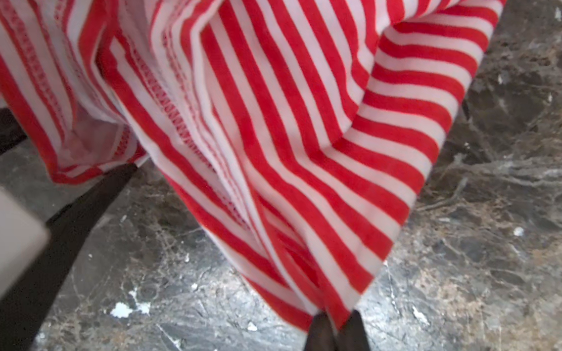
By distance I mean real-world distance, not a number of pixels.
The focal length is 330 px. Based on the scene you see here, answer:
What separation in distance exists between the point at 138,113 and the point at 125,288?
0.328 ft

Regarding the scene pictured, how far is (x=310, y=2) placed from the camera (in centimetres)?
11.4

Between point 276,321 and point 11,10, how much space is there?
0.15 m

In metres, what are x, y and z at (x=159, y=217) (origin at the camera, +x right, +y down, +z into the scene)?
(-0.057, 0.018, 0.177)

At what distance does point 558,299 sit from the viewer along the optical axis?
5.23 inches

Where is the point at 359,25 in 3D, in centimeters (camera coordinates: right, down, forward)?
(2.8, -5.0, 11.2)

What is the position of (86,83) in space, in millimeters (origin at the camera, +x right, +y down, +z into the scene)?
(-67, -31, 128)

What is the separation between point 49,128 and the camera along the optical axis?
0.14 metres

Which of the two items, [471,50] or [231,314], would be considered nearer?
[471,50]

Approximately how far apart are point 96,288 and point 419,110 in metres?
0.18

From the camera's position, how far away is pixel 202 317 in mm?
179

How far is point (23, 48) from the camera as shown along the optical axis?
12.0cm

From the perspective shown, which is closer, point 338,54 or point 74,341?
point 338,54

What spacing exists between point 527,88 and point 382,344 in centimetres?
12.6

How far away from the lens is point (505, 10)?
0.12 m

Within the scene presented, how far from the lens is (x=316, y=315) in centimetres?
9.5

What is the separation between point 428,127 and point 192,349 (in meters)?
0.15

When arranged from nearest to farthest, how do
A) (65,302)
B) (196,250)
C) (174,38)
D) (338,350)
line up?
1. (338,350)
2. (174,38)
3. (196,250)
4. (65,302)

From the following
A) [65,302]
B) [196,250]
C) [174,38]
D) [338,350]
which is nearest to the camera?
[338,350]

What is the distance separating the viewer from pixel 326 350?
81 mm

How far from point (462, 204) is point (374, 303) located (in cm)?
5.9

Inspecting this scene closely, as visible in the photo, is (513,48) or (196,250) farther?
(196,250)

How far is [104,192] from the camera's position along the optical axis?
0.14 metres
